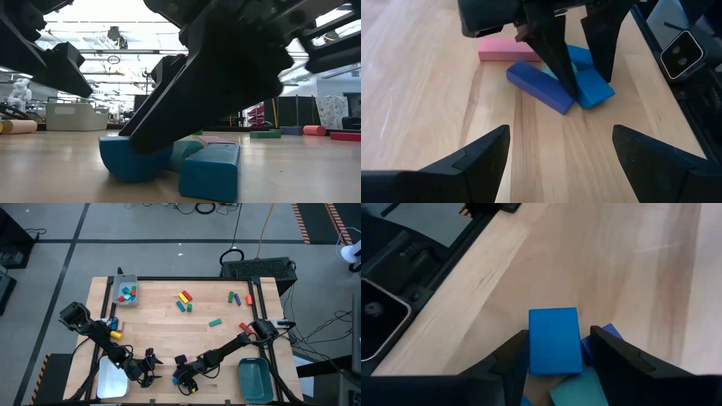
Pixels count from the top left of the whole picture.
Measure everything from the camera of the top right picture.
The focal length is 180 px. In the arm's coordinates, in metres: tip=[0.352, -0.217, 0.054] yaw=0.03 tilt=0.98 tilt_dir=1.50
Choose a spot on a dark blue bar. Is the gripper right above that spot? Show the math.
Dark blue bar: pixel (538, 87)
Spot straight below the gripper: (544, 166)
Gap right in the image ≈ -0.009 m
Gap up in the image ≈ 0.075 m
Image right, in the arm's axes = (cos(yaw), sin(yaw)) = (cos(0.03), sin(0.03)) = (1.000, 0.030)
Image up, in the arm's axes = (-sin(yaw), cos(yaw)) = (-0.030, 1.000)
Move = gap right * image right + gap up * image up = -0.009 * (1.000, 0.030) + 0.075 * (-0.030, 1.000) = (-0.011, 0.075) m
Target = tip + move = (0.352, -0.217) + (-0.011, 0.075) = (0.341, -0.142) m
Length of the move = sqrt((-0.011)^2 + 0.075^2) = 0.076 m
Lined up (within 0.02 m)? 0.076 >= 0.02, so no
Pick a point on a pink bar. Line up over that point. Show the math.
Pink bar: pixel (508, 50)
Spot straight below the gripper: (544, 166)
Gap right in the image ≈ -0.045 m
Gap up in the image ≈ 0.130 m
Image right, in the arm's axes = (cos(yaw), sin(yaw)) = (cos(0.03), sin(0.03)) = (1.000, 0.030)
Image up, in the arm's axes = (-sin(yaw), cos(yaw)) = (-0.030, 1.000)
Move = gap right * image right + gap up * image up = -0.045 * (1.000, 0.030) + 0.130 * (-0.030, 1.000) = (-0.049, 0.129) m
Target = tip + move = (0.352, -0.217) + (-0.049, 0.129) = (0.303, -0.088) m
Length of the move = sqrt((-0.049)^2 + 0.129^2) = 0.138 m
Already lined up (within 0.02 m)? 0.138 >= 0.02, so no
